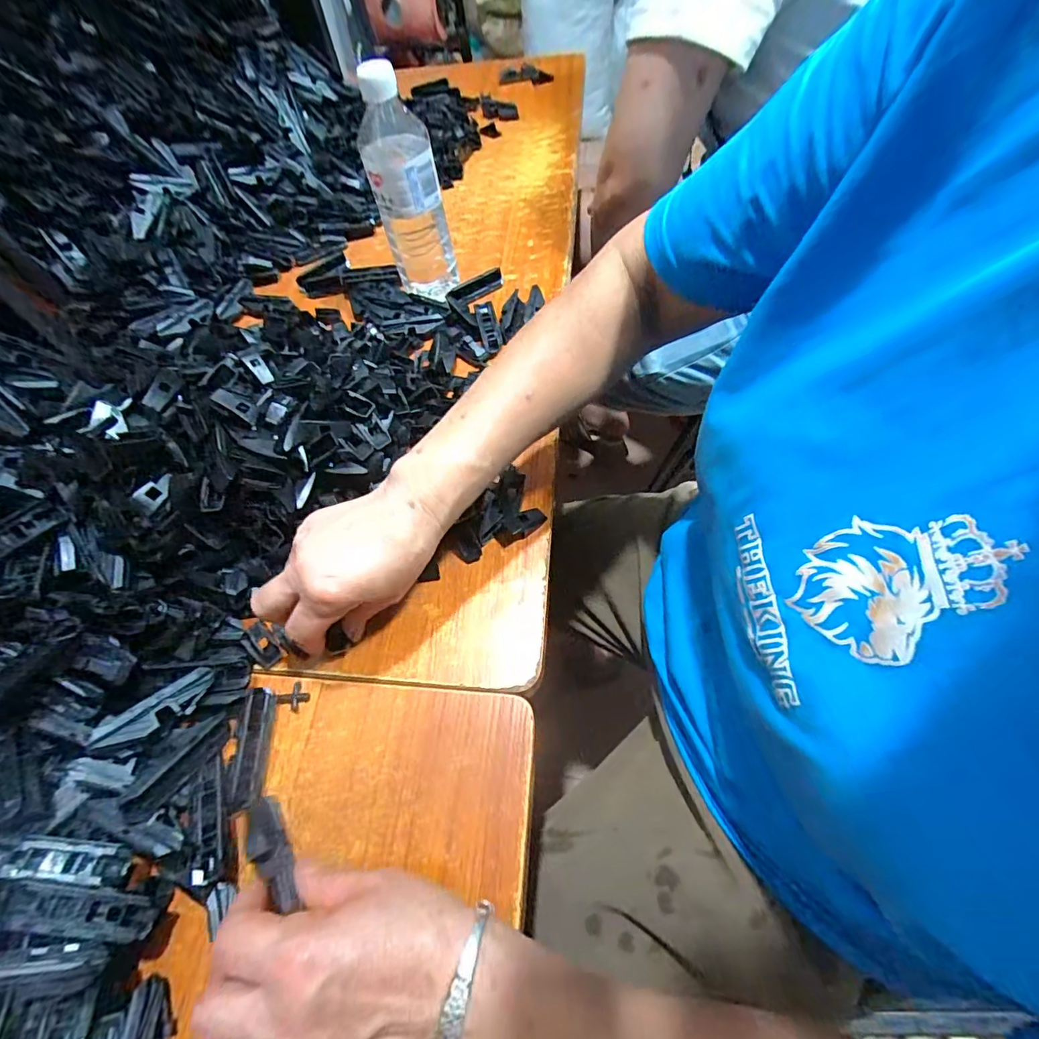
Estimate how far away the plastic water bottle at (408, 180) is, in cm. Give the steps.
Edge pixels: (370, 59), (437, 301)
Actual span: about 26.0 cm
Span in pixels = sqrt((437 - 370)^2 + (301 - 59)^2) = 251 px
Focal length: about 480 px
Distance = focal length * actual span / span in pixels = 480 * 26.0 / 251 = 49.7 cm
